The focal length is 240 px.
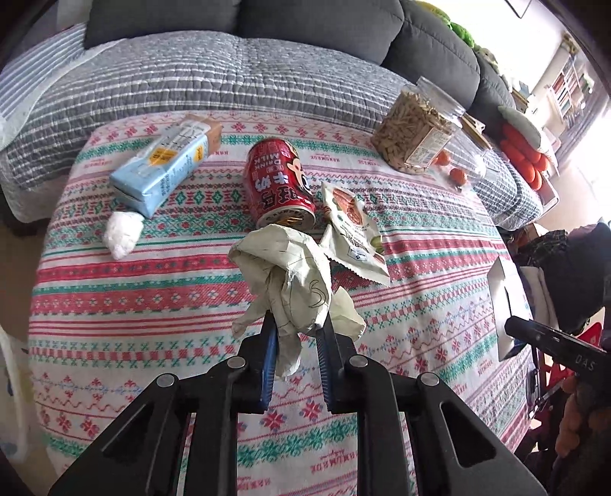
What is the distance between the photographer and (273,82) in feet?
1.040

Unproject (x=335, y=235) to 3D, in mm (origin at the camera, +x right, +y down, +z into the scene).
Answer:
(33, -20, 213)

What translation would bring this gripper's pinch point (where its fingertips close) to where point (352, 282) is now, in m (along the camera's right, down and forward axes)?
(0.051, -0.010, 0.089)

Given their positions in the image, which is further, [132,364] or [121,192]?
[121,192]

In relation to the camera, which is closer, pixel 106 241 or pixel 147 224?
pixel 106 241

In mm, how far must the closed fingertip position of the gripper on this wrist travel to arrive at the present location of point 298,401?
79

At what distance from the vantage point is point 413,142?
1.005ft

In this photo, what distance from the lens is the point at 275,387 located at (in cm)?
15.5

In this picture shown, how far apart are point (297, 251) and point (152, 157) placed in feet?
0.611

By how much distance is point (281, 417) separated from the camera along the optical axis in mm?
145

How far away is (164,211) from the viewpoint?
196mm

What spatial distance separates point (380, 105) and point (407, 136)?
13.5cm

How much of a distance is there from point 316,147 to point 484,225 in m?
0.403

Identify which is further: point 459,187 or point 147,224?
point 459,187

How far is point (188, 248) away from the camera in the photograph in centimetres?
18.7

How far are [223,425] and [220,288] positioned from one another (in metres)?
0.141

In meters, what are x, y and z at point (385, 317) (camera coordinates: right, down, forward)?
(0.084, 0.059, 0.211)

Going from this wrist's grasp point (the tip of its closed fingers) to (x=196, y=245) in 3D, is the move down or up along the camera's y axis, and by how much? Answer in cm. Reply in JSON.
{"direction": "up", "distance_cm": 4.5}

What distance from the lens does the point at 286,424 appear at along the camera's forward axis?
14.3cm

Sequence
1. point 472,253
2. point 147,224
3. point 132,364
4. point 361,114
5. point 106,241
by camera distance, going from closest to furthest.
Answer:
point 132,364 → point 106,241 → point 147,224 → point 472,253 → point 361,114

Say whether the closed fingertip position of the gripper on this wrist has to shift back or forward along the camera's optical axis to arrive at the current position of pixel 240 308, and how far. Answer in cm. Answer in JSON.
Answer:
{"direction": "forward", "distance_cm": 4.8}

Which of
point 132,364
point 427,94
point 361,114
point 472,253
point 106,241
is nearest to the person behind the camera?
point 132,364

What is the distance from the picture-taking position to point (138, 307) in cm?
15.0

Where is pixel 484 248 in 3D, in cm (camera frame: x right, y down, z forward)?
(34.7, -1.6, 33.8)

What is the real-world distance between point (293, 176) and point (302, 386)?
17.4cm

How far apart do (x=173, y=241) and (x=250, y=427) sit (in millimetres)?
165

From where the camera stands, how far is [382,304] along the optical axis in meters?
0.218
